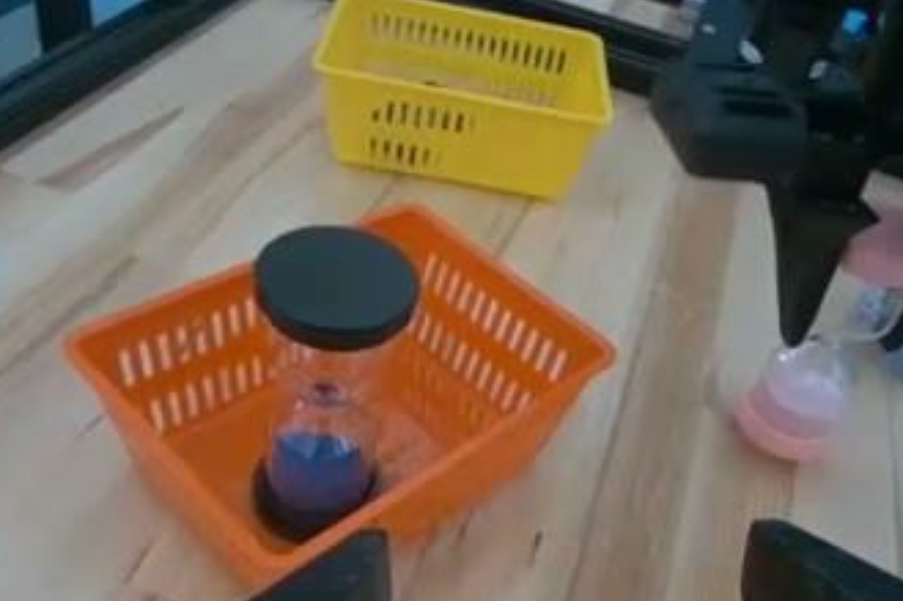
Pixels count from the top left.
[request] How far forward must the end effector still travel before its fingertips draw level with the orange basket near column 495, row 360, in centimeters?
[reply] 24.3
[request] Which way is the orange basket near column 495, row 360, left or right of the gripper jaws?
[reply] left
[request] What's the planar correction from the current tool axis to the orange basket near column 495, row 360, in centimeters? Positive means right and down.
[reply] [-1.2, 4.6]
